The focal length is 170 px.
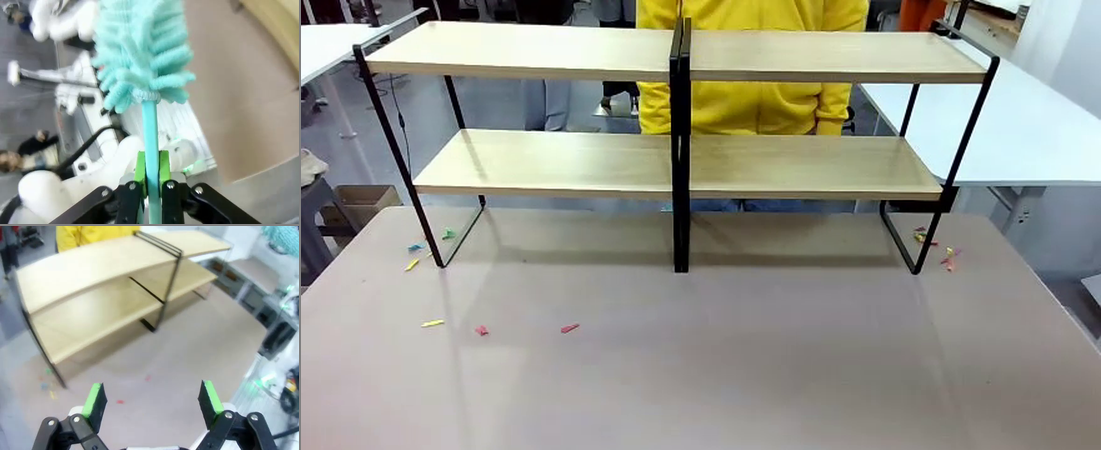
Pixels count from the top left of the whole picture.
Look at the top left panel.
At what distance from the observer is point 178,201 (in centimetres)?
9.9

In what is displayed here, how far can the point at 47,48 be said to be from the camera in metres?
3.313

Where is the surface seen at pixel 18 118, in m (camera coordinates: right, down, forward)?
(-2.435, 0.049, 2.481)

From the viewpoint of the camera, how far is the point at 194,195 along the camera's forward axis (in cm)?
10.2

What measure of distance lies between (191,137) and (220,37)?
1.576 feet

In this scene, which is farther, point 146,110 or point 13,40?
point 13,40

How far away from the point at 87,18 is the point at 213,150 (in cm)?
86.6

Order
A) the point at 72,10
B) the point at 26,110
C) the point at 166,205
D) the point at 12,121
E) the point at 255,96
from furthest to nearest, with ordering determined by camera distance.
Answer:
the point at 26,110
the point at 12,121
the point at 72,10
the point at 255,96
the point at 166,205

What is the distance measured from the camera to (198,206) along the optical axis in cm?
10.0

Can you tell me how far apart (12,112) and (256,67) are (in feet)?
11.548

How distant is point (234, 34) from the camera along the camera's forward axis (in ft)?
1.836

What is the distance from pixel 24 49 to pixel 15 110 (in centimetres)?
153.2

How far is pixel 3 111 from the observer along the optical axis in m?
2.305

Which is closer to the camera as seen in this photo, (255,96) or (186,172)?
(255,96)

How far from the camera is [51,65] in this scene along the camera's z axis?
3.342m

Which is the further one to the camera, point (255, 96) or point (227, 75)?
point (227, 75)

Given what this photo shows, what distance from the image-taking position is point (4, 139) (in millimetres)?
2212

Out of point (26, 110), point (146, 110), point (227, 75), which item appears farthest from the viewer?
point (26, 110)

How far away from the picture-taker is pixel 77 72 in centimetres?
121.1

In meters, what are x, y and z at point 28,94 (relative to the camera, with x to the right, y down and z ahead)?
(-2.341, -0.419, 2.680)

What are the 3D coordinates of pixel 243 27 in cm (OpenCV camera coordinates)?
(37.3, -35.1, 53.5)

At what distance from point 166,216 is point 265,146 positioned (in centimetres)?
57.7

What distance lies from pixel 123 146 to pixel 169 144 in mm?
353
